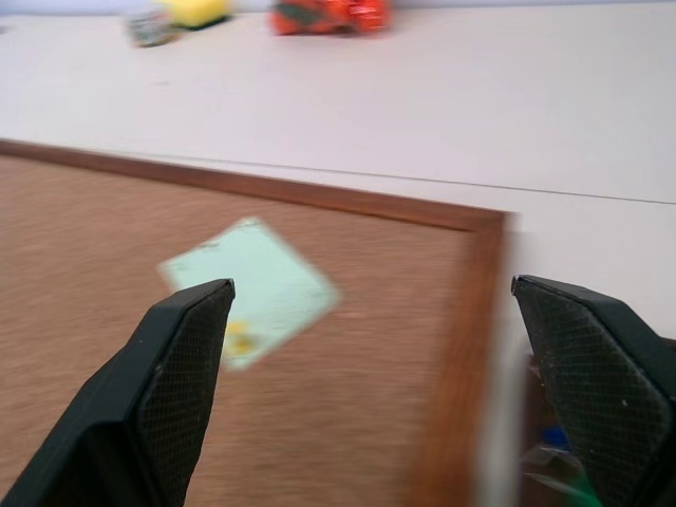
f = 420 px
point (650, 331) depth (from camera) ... 6.8 centimeters.
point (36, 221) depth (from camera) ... 23.9 centimeters.
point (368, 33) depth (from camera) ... 46.4 centimeters.
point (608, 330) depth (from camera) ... 6.9 centimeters.
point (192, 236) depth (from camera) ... 21.3 centimeters.
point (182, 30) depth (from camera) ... 57.0 centimeters.
